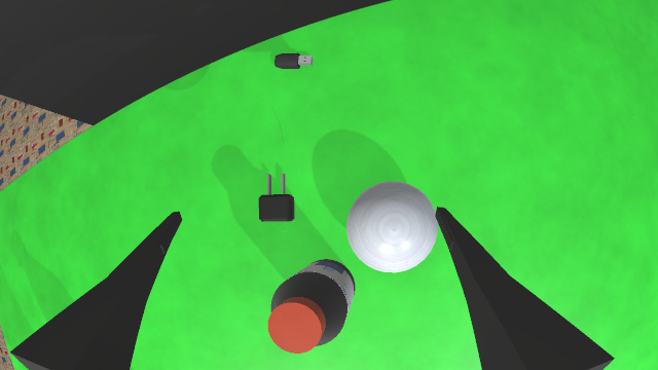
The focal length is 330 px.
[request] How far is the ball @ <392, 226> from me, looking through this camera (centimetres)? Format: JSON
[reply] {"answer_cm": 20.3}
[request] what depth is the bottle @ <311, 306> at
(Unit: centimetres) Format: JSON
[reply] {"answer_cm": 16.8}
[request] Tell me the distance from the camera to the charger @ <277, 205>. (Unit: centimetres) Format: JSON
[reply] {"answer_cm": 26.8}
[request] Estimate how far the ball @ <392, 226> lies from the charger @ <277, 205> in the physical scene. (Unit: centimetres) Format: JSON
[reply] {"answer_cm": 10.5}
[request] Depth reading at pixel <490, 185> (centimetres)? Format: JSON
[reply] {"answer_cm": 25.8}
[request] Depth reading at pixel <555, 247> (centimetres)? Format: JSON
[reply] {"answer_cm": 24.3}
